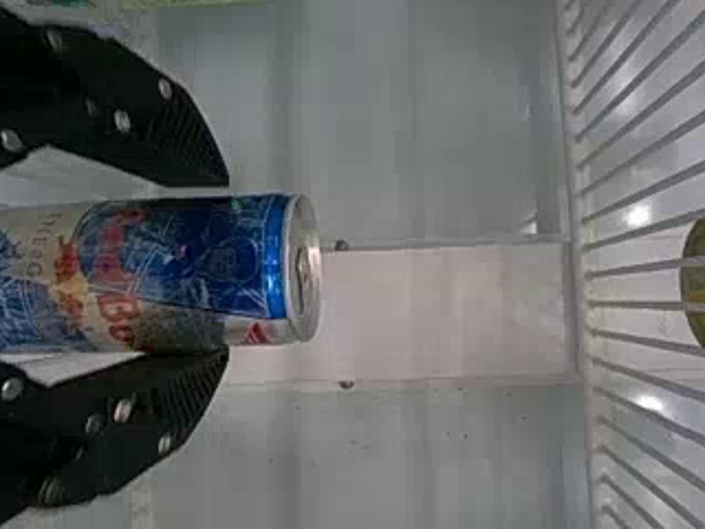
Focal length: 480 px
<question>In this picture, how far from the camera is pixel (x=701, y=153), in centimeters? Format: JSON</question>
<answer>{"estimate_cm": 29.8}</answer>
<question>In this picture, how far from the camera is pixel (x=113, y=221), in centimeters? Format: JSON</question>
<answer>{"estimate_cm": 15.6}</answer>
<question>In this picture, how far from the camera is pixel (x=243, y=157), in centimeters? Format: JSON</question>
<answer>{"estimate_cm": 33.8}</answer>
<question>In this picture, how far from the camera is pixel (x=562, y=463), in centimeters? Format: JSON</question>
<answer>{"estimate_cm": 29.9}</answer>
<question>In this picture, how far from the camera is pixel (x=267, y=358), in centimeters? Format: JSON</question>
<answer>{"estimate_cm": 31.4}</answer>
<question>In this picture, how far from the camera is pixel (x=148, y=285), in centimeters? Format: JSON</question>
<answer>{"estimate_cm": 14.9}</answer>
